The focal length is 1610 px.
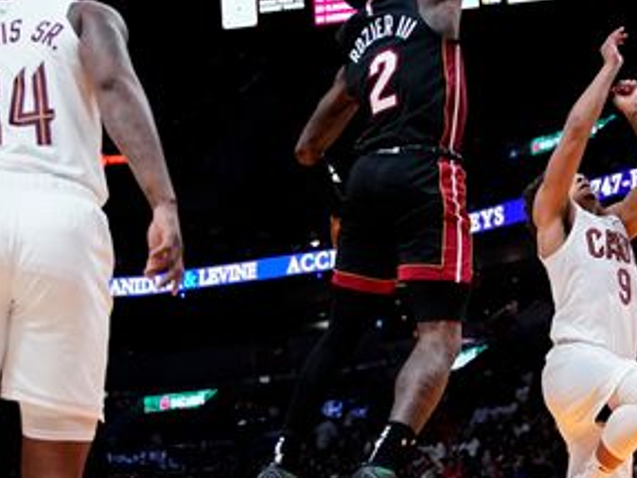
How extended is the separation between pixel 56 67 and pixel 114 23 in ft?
0.62

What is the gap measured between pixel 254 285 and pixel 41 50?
29.6m

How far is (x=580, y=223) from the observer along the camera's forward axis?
7032 millimetres

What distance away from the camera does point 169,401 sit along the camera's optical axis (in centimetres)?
3544

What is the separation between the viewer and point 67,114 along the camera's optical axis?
4.05 m

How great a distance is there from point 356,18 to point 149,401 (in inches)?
1192

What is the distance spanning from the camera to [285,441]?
18.5 ft

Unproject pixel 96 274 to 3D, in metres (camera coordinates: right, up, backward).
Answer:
(-0.54, -0.09, -3.96)

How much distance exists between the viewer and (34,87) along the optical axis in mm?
4049

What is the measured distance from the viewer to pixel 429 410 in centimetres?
560

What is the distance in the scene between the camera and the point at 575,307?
6.94 meters

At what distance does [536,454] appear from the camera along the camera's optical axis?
80.6ft

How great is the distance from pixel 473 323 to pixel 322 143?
25330 mm

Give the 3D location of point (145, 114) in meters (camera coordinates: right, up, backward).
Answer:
(-0.43, 0.31, -4.03)

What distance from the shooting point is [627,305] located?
22.9ft

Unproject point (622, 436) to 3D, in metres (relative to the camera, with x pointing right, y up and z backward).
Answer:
(1.24, -0.81, -6.53)
